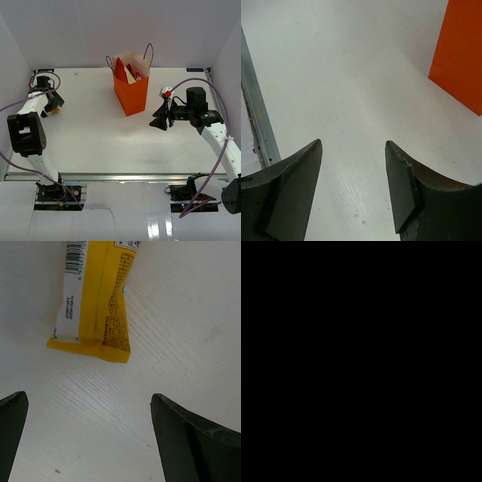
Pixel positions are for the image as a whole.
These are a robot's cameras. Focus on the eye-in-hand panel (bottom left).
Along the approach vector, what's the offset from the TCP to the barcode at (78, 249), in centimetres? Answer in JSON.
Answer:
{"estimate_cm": 7.5}
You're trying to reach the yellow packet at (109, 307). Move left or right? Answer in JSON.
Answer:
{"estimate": "right"}
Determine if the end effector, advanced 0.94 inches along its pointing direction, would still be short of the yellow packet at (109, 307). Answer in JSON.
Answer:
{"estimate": true}
